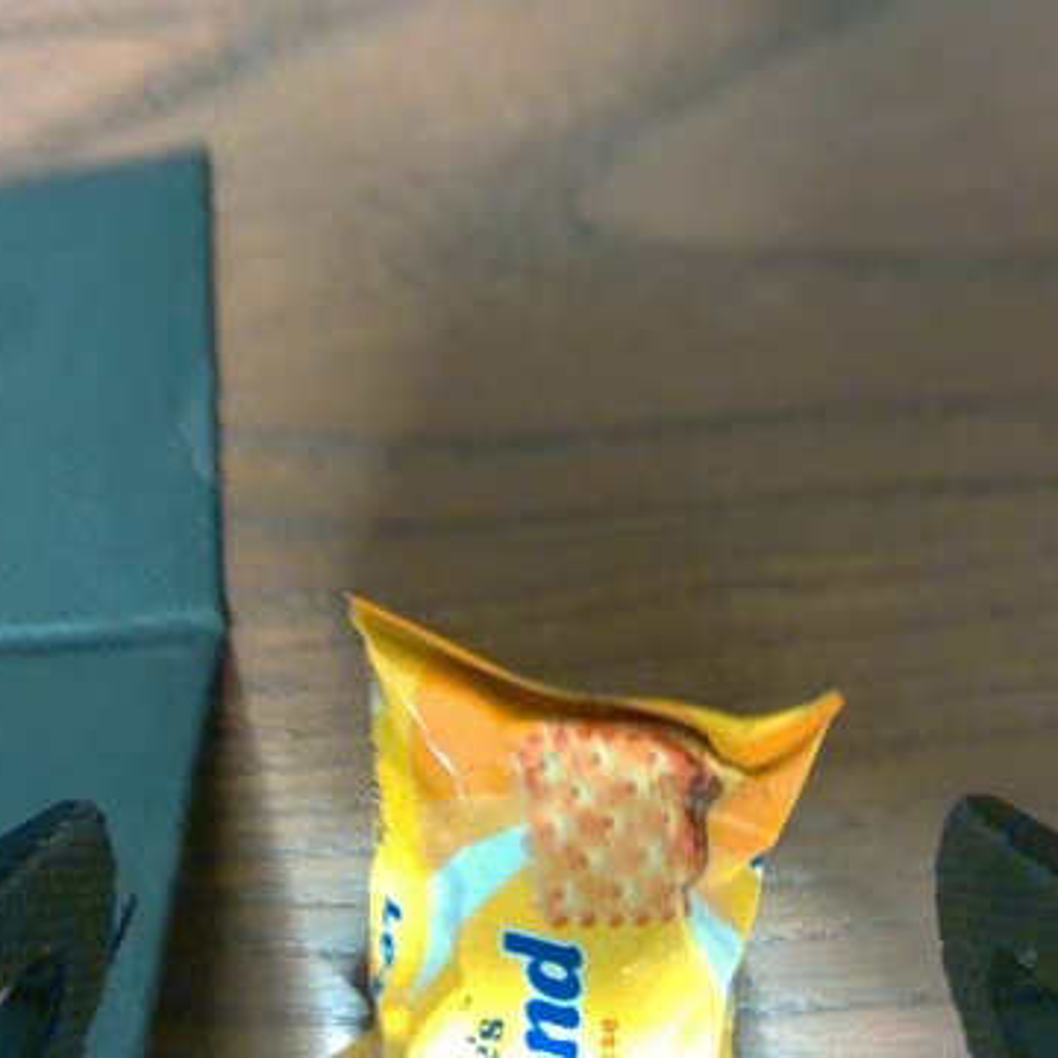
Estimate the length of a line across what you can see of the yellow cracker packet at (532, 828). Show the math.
Physical span ≈ 4.9 cm
Endpoints: (380, 827), (777, 832)
Span in the image = sqrt((777 - 380)^2 + (832 - 827)^2) = 397 px
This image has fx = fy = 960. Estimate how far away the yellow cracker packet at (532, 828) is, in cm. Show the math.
Distance from the camera = focal length * physical span / span in the image = 960 * 4.9 / 397 = 11.8 cm
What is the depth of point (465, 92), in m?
0.150
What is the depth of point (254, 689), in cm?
14.5
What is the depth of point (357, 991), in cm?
13.8
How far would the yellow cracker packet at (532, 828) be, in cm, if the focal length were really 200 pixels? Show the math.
Distance from the camera = focal length * physical span / span in the image = 200 * 4.9 / 397 = 2.5 cm
